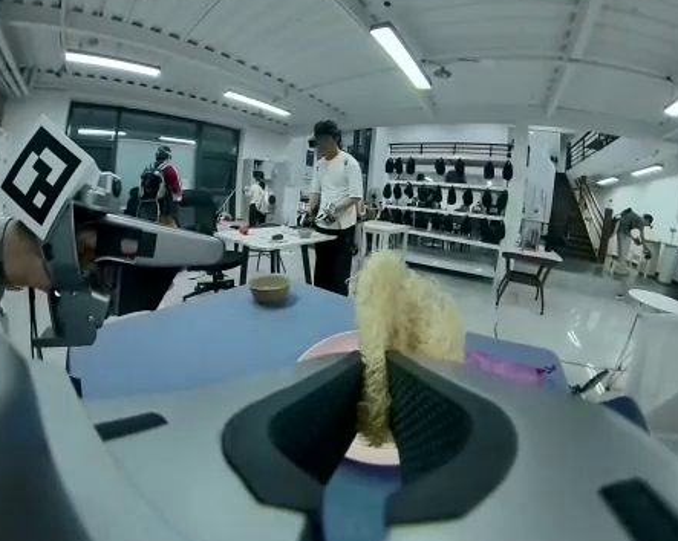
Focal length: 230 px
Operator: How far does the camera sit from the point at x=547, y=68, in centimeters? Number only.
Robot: 129.7
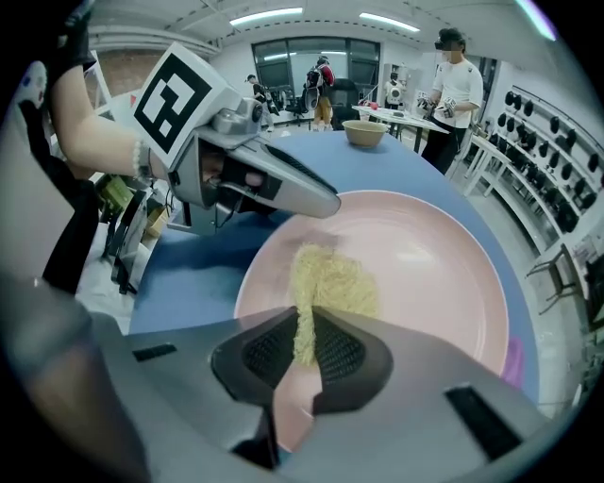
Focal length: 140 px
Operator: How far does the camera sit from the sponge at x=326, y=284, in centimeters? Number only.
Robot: 11.6
